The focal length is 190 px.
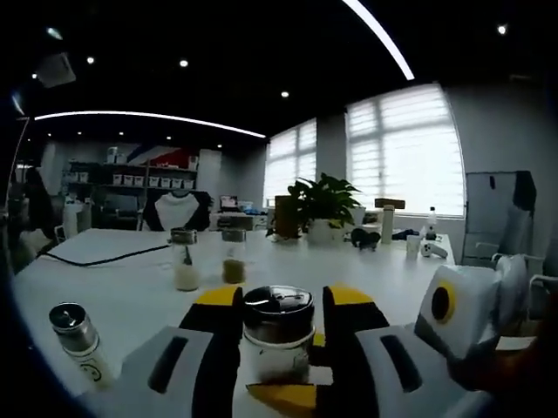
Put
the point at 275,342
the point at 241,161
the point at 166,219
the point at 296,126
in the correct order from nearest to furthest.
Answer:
the point at 275,342 < the point at 166,219 < the point at 296,126 < the point at 241,161

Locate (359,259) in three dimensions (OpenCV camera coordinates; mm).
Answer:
(274, 194, 616)

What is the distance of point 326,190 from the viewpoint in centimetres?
94.5

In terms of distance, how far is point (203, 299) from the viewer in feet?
0.276

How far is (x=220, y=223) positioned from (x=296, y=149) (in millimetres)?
2510

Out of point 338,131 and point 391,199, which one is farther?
point 338,131

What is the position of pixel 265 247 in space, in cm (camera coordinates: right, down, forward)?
(-8.5, 17.5, 77.8)

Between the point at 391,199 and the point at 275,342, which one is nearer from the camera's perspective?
the point at 275,342

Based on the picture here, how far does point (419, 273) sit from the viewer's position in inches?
16.18

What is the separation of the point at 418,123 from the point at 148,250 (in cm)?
276.9

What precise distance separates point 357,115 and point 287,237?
243.5 cm

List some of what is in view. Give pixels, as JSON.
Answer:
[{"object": "steel-capped shaker", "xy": [77, 338]}]

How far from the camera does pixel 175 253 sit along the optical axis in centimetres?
29.2

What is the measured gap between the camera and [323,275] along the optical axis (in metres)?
0.461

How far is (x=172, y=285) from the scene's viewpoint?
1.006 feet

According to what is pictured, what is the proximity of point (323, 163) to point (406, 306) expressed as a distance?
9.584ft

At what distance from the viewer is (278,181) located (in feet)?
13.349

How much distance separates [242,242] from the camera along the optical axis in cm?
39.1
